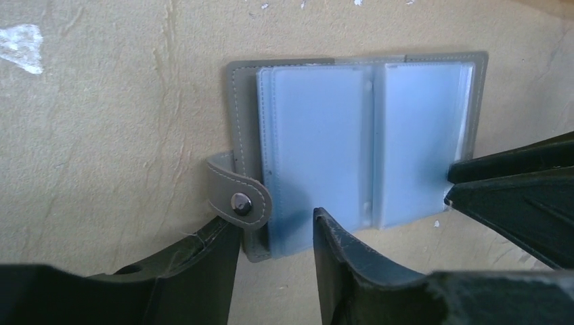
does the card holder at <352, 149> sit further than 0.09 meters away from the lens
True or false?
True.

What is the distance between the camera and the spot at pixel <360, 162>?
0.163 meters.

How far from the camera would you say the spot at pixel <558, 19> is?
0.222 meters.

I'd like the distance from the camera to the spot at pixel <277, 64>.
0.144 meters.

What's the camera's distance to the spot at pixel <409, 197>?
0.179 meters.

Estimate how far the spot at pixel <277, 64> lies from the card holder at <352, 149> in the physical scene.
0.060 meters.

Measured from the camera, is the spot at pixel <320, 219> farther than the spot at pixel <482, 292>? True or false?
True.

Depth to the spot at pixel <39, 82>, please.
0.110 meters.

